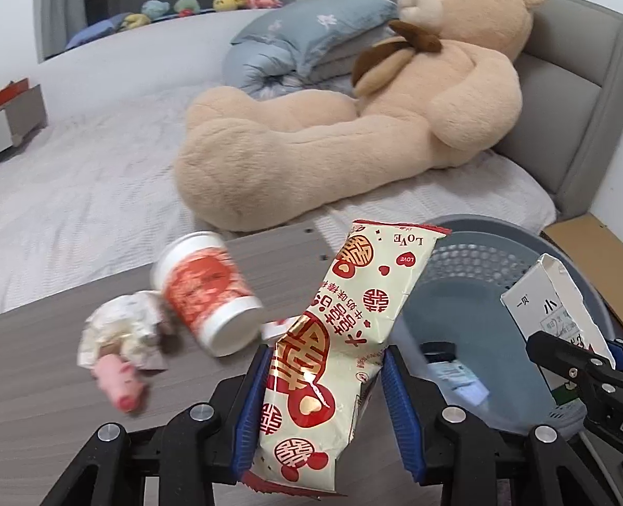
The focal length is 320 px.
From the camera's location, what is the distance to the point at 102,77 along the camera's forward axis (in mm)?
1195

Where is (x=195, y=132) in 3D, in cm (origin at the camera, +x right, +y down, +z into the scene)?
(-15.6, -16.3, 38.8)

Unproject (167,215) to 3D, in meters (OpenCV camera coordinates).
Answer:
(-0.268, -0.072, 0.551)

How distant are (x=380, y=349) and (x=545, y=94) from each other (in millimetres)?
937

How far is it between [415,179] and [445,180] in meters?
0.079

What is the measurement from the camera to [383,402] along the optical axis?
0.211 metres

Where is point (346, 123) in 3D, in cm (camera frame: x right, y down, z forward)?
(6.4, -25.2, 58.1)

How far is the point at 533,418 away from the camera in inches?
11.51

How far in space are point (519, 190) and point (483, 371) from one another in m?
0.494

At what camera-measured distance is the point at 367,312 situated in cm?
10.9

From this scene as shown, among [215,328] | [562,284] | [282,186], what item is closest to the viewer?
[562,284]

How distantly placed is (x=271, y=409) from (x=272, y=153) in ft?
1.259

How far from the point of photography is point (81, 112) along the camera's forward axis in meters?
1.251

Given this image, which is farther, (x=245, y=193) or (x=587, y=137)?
(x=587, y=137)

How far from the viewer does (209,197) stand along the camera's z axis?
16.03 inches

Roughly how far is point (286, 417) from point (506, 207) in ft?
2.340

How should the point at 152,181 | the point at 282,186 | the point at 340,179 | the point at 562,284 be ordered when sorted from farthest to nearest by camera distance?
the point at 152,181, the point at 340,179, the point at 282,186, the point at 562,284

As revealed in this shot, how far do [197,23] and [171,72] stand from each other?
0.293 metres

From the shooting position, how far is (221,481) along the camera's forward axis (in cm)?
6.1

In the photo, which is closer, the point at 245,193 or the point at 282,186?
the point at 245,193

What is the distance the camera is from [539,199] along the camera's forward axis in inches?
26.04

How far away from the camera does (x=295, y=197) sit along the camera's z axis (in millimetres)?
479

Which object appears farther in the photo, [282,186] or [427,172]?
[427,172]
